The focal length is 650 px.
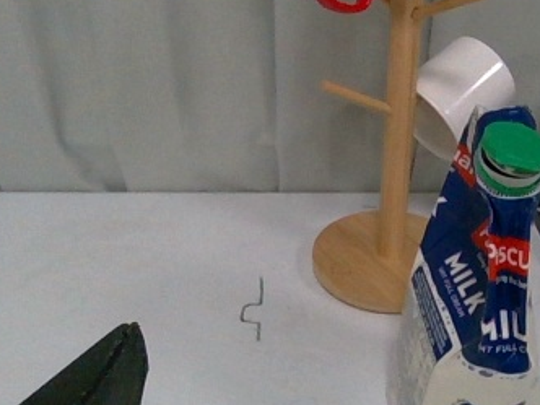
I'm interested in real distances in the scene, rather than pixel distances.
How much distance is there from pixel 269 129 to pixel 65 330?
0.233 m

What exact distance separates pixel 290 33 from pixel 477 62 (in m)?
0.147

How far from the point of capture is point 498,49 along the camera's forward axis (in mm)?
510

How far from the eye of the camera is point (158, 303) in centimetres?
50.3

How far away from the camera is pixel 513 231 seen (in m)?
0.261

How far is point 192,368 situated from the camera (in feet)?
1.456

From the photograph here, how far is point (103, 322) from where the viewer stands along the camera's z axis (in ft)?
1.604

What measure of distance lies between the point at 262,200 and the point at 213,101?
11.3 centimetres

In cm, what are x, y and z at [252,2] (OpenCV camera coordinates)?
(-1.3, -15.5, 50.5)

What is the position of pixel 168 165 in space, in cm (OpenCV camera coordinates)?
(-9.2, -3.5, 61.3)

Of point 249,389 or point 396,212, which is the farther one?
point 396,212

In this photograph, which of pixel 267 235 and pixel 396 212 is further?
pixel 267 235

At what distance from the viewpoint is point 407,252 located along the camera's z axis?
518mm

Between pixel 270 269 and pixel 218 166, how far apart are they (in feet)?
0.418

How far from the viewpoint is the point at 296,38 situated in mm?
510

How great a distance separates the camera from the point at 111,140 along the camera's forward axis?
594mm

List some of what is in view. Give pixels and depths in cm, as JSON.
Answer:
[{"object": "milk", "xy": [479, 314], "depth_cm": 30.3}]

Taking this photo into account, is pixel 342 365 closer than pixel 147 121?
Yes
